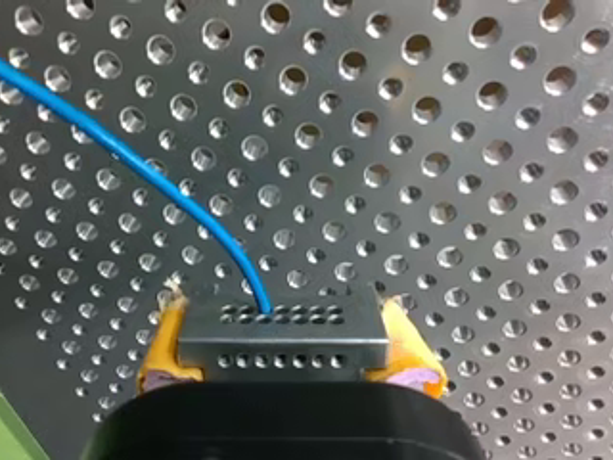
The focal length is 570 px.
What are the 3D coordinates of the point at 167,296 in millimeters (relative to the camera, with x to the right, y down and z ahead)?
(-61, 29, 249)

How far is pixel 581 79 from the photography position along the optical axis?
0.605ft

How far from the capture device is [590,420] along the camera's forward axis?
265mm

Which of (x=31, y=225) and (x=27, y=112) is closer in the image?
(x=27, y=112)

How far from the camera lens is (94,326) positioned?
263 millimetres

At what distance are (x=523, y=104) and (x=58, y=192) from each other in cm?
17.3

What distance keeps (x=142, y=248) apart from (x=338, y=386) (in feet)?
0.554

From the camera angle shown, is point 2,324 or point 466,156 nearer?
point 466,156

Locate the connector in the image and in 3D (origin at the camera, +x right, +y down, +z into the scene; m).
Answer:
(282,336), at (-0.005, 0.021, 0.112)

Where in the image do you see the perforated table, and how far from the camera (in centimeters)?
(485, 192), 20.8 centimeters

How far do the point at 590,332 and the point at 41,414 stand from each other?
0.272m

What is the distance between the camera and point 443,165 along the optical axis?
0.673 feet

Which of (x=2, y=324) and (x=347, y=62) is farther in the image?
(x=2, y=324)

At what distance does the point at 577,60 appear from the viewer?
7.14 inches

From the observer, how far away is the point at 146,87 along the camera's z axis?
0.656 feet

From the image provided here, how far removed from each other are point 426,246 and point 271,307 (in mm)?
115

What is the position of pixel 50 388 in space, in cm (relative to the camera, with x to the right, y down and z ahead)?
(-13.2, 8.2, 29.1)

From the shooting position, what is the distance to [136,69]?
194mm

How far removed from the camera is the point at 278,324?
11.6 cm
